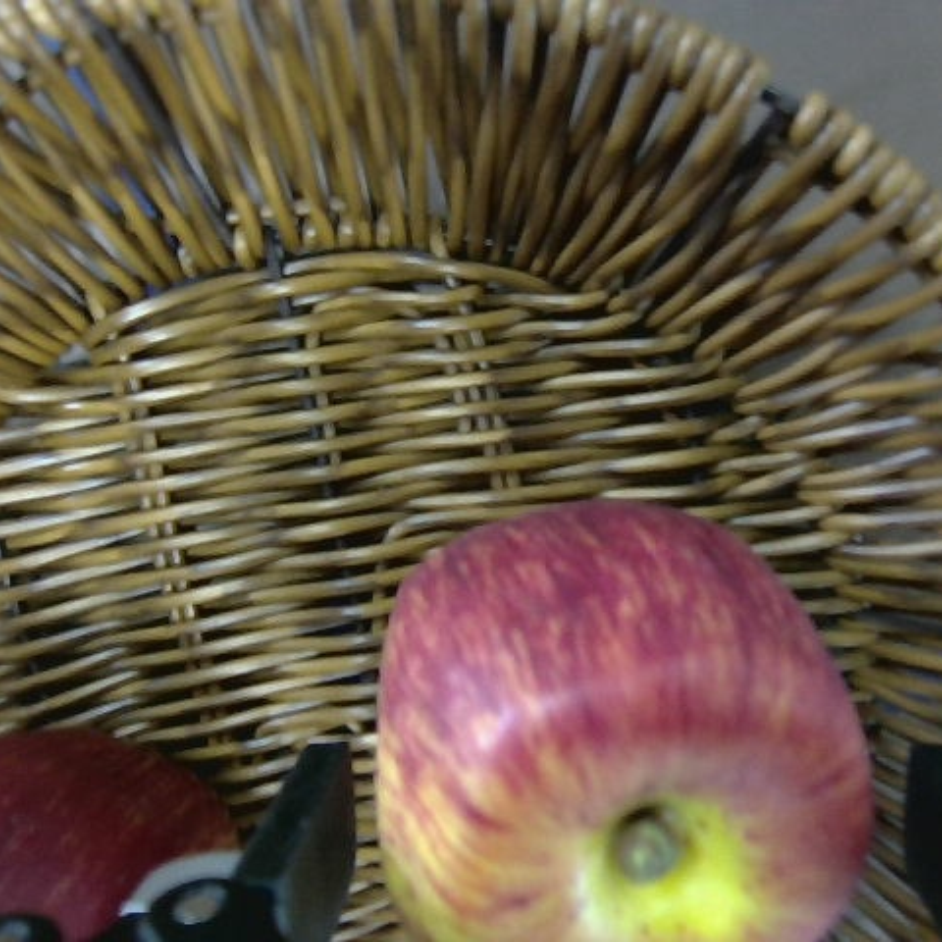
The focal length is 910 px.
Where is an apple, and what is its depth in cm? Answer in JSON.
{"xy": [623, 754], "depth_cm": 10.0}
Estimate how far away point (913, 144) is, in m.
0.156
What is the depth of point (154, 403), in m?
0.155
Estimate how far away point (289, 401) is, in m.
0.158
